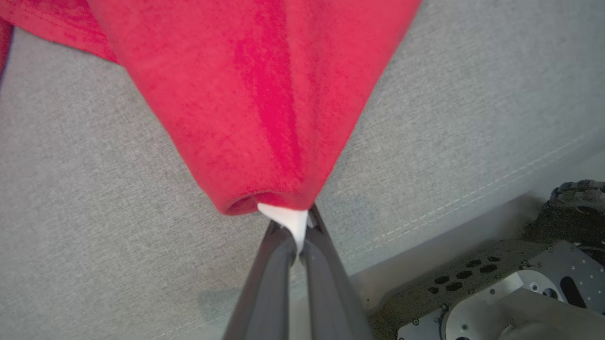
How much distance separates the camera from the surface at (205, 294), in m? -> Roughly 0.140 m.
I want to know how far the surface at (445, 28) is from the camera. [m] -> Roughly 0.139 m.
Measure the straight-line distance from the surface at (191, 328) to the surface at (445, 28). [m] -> Roughly 0.246 m.
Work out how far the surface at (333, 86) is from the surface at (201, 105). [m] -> Roughly 0.077 m.
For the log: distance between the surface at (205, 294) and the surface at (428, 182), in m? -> Roughly 0.155 m.
